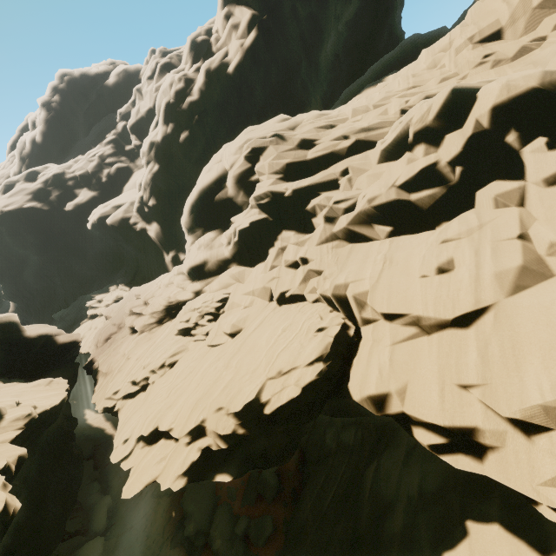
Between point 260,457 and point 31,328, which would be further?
point 31,328

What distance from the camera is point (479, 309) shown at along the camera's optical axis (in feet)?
24.4

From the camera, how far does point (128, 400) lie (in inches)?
685

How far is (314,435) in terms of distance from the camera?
17188 millimetres

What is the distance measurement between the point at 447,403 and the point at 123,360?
72.0 ft

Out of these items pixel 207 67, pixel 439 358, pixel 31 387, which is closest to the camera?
pixel 439 358

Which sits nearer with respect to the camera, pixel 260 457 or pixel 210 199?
pixel 260 457

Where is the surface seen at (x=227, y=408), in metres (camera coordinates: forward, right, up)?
(9.98, -1.82, -4.69)

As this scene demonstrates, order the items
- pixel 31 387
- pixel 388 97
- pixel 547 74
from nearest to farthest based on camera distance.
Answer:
pixel 547 74 < pixel 31 387 < pixel 388 97

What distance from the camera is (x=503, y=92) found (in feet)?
29.8

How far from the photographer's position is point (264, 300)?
57.3 ft

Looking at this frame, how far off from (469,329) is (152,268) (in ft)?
143

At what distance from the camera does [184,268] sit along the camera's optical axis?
24.9 metres

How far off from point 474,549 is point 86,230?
62.6 m

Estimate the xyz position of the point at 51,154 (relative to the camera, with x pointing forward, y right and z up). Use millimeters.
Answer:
(72125, -58714, 32118)

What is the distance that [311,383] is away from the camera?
9266 mm

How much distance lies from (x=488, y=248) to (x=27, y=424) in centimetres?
1973

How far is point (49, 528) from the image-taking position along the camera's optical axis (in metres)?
16.1

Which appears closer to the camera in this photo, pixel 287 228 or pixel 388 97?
pixel 287 228

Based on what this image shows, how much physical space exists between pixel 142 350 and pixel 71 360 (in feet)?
36.1

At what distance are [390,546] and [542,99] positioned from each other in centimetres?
1446

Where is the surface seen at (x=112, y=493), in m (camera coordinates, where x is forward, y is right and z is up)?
(24.23, -14.43, -18.82)

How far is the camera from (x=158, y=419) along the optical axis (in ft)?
40.6
